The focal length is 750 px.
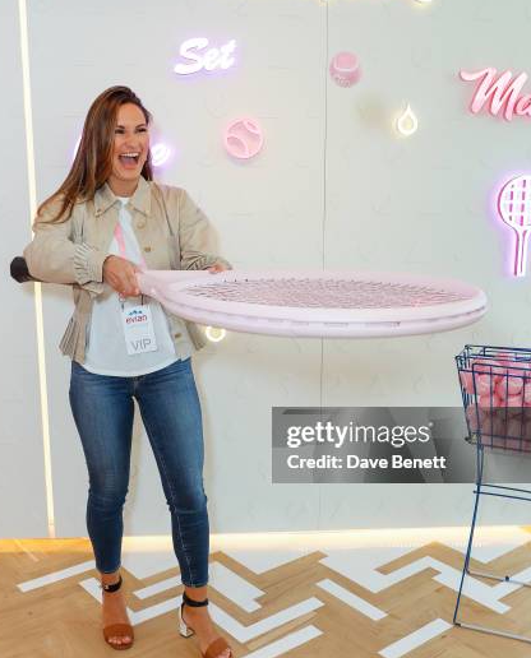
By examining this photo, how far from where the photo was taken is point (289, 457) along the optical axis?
2651mm

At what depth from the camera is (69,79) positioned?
7.67 ft

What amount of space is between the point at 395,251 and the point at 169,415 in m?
1.04

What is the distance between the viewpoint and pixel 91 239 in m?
1.88

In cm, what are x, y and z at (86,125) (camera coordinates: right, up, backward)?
(-44, 50, -186)

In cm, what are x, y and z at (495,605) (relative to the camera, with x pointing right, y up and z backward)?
(69, -83, -226)

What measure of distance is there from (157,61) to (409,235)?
38.9 inches

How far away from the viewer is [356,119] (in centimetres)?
243

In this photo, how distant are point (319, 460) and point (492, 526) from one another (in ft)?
2.26

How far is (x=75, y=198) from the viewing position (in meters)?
1.89

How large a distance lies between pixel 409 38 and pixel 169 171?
0.88 meters

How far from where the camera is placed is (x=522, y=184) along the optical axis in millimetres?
2517

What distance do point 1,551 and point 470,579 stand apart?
1.56 metres

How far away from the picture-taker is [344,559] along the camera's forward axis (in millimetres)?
2535

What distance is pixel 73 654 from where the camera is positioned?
202 centimetres

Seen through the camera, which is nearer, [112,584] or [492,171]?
[112,584]

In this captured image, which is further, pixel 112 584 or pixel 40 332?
pixel 40 332

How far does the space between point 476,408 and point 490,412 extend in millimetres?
52

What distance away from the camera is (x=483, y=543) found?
2652mm

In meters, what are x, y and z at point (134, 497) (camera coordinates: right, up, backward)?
(-0.45, -0.59, -2.63)
